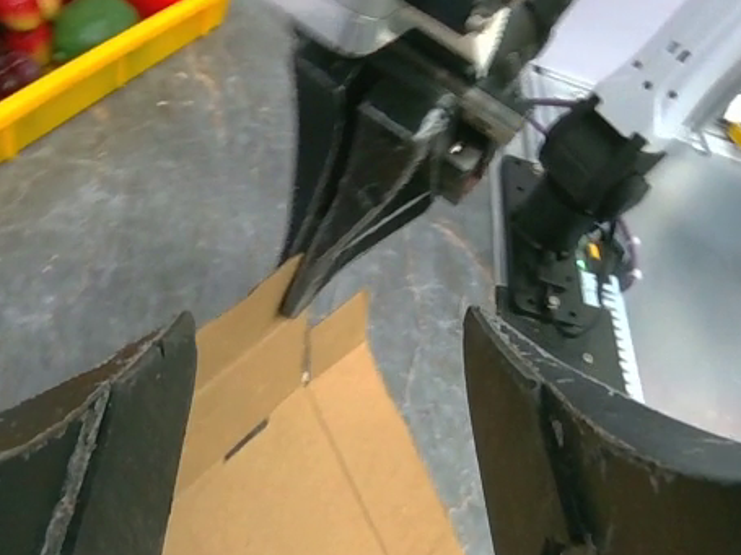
**Would the plain brown cardboard box at pixel (310, 521) need to travel left to come in line with the gripper, which stays still?**
No.

**Assess: does a 0.28 inches forward motion of the gripper take the fingertips past the plain brown cardboard box at pixel (310, 521)?**
No.

